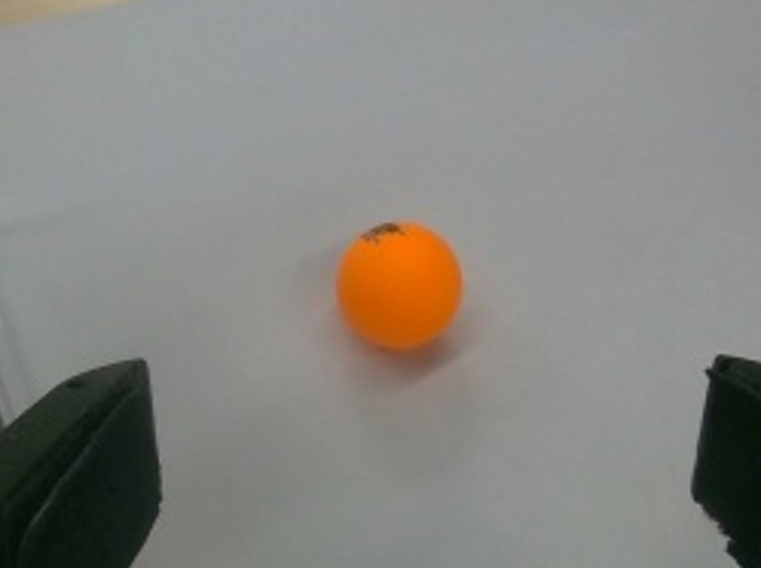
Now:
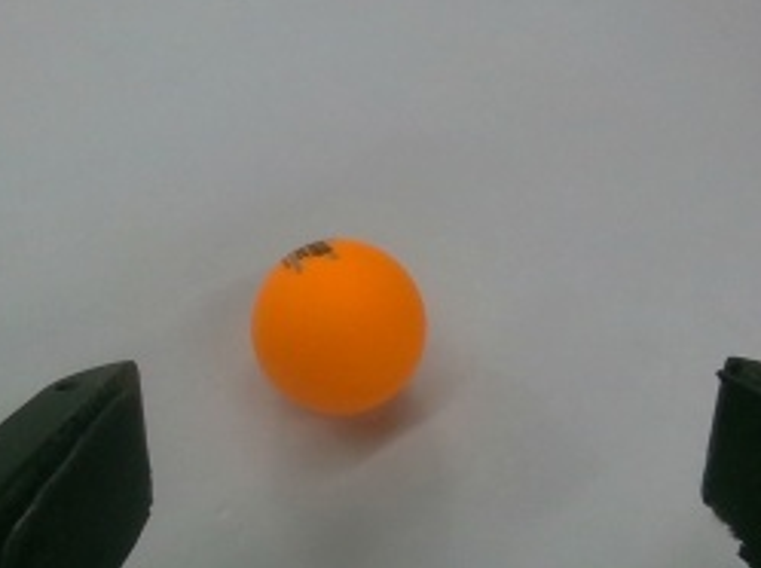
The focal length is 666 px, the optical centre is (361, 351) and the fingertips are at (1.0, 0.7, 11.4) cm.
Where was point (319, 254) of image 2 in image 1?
[390, 232]
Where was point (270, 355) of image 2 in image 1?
[348, 304]
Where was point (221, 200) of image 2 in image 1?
[301, 190]
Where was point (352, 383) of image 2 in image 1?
[406, 327]
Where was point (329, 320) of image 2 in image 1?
[398, 278]
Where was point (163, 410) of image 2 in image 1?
[265, 344]
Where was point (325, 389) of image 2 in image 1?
[385, 331]
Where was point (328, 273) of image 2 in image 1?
[396, 246]
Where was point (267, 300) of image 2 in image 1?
[349, 264]
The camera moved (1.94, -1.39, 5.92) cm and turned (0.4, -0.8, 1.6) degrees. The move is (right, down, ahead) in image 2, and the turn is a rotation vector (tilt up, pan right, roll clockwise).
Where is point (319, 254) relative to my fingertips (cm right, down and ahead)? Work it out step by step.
Same point in image 1: (390, 232)
Lens distortion: small
Corrected for the turn = (390, 232) rotated by (-0.4, 0.8, -1.6) degrees = (396, 236)
Shift in x = 396 - 319 = 77 px
Pixels from centre = 396 - 361 = 35 px
Depth = (focal length * move right - pixels from centre * move ahead) / shift = (666 * 1.94 - 35 * 5.92) / 77 = (1292.04 - 207.2) / 77 = 1084.84 / 77 = 14.1 cm
Right of the camera = (x - centre x) * depth / focal length = (319 - 361) * 14.1 / 666 = -0.9 cm
Down from the camera = (y - centre y) * depth / focal length = (254 - 351) * 14.1 / 666 = -2.1 cm
Offset = (right, down, depth) - fingertips = (-0.9, -2.1, 14.1) - (1.0, 0.7, 11.4) = (-1.9, -2.8, 2.7) cm
Between the fingers? no
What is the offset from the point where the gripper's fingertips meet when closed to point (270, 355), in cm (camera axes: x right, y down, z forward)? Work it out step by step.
Same point in image 1: (348, 304)
Lens distortion: small
Corrected for the turn = (348, 304) rotated by (-0.4, 0.8, -1.6) degrees = (356, 309)
Shift in x = 356 - 270 = 86 px
Pixels from centre = 356 - 361 = -5 px
Depth = (focal length * move right - pixels from centre * move ahead) / shift = (666 * 1.94 - (-5) * 5.92) / 86 = (1292.04 - (-29.6)) / 86 = 1321.64 / 86 = 15.4 cm
Right of the camera = (x - centre x) * depth / focal length = (270 - 361) * 15.4 / 666 = -2.1 cm
Down from the camera = (y - centre y) * depth / focal length = (355 - 351) * 15.4 / 666 = 0.1 cm
Offset = (right, down, depth) - fingertips = (-2.1, 0.1, 15.4) - (1.0, 0.7, 11.4) = (-3.1, -0.6, 4.0) cm
Between the fingers? no
